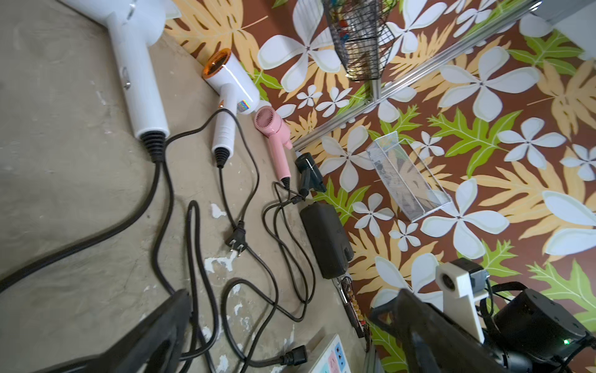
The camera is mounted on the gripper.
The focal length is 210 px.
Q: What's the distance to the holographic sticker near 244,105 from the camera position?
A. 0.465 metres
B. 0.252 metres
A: A.
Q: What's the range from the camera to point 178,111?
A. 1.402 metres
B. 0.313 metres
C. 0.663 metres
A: B.
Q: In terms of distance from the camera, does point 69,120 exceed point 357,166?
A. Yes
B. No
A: B.
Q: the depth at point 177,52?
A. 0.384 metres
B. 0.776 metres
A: A.
